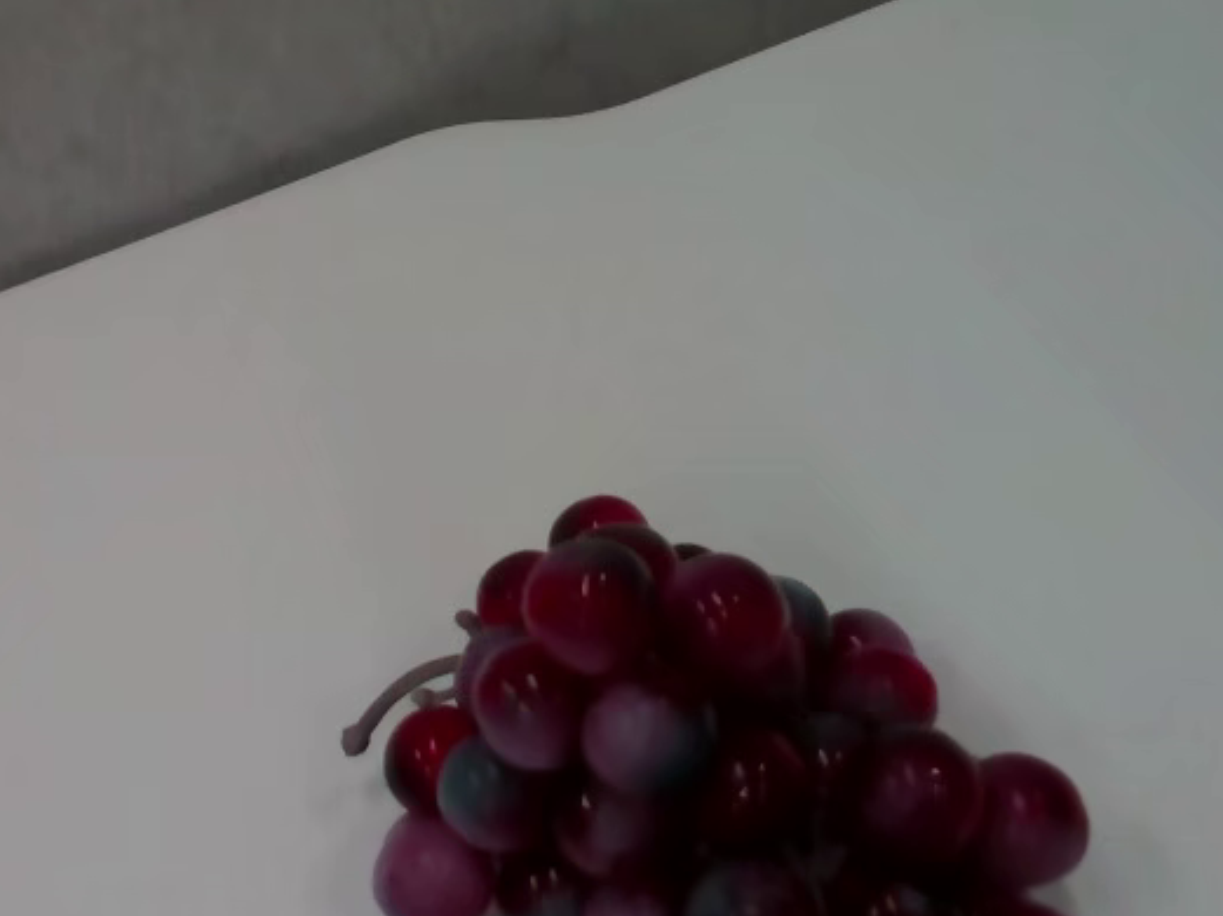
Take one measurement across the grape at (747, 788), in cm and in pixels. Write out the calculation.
Physical size ~ 1.1 cm
Edge pixels: (714, 772), (796, 813)
Apparent size = sqrt((796 - 714)**2 + (813 - 772)**2) = 92 px
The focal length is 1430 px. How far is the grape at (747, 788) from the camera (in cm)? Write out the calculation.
Depth = focal length * physical size / apparent size = 1430 * 1.1 / 92 = 17.1 cm
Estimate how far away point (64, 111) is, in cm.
35.1
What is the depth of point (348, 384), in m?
0.302
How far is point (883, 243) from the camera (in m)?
0.291
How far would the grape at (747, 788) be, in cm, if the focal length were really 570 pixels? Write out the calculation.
Depth = focal length * physical size / apparent size = 570 * 1.1 / 92 = 6.8 cm
